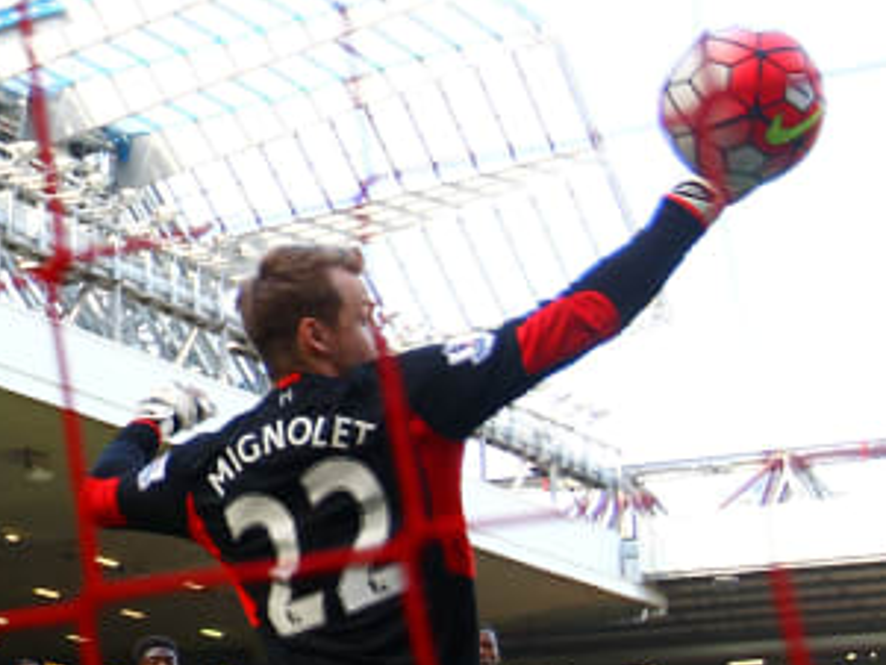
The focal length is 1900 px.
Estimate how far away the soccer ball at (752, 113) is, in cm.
314.3
